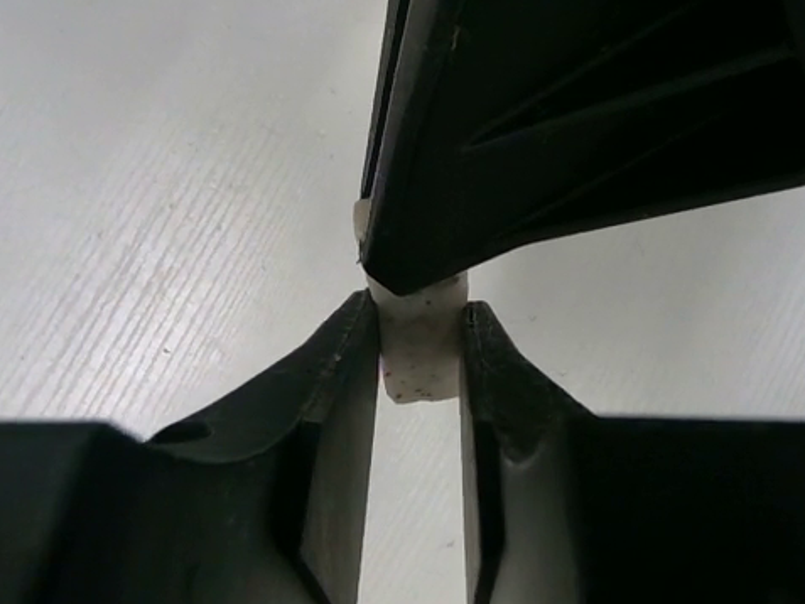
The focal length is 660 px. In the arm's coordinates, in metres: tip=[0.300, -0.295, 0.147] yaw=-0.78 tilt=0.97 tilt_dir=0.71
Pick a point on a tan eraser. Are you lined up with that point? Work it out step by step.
Tan eraser: at (421, 326)
Where the gripper would land if lowered straight down: (417, 311)
Gap right in the picture ≈ 0.000 m
Gap up in the picture ≈ -0.003 m
Picture right, in the arm's axes = (cos(yaw), sin(yaw)) = (cos(-0.78), sin(-0.78)) = (0.711, -0.703)
Picture up, in the arm's axes = (-sin(yaw), cos(yaw)) = (0.703, 0.711)
Move = gap right · picture right + gap up · picture up = 0.000 · (0.711, -0.703) + (-0.003) · (0.703, 0.711) = (-0.002, -0.002) m
New position = tip + move = (0.300, -0.295) + (-0.002, -0.002) = (0.298, -0.297) m
Length of the move = √((-0.002)² + (-0.002)²) = 0.003 m
Lined up (within 0.02 m)? 0.003 < 0.02, so yes
